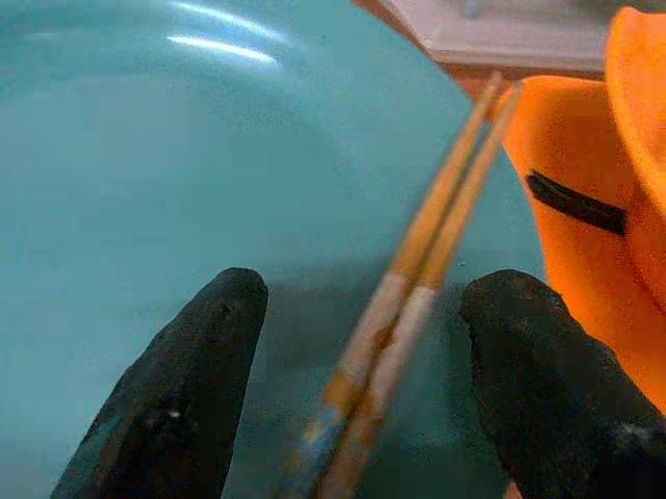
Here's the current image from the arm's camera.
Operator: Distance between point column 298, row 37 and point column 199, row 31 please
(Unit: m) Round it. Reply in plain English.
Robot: roughly 0.03 metres
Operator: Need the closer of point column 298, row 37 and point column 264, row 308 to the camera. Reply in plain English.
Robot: Point column 264, row 308 is closer to the camera.
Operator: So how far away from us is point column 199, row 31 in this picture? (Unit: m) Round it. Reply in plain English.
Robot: I'd estimate 0.15 metres.
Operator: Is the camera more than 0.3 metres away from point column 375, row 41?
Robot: no
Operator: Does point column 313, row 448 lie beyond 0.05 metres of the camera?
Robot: yes
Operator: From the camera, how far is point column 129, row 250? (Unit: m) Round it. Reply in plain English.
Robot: That's 0.11 metres.
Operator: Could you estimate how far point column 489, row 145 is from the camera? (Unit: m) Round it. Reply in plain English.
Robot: The depth is 0.13 metres.
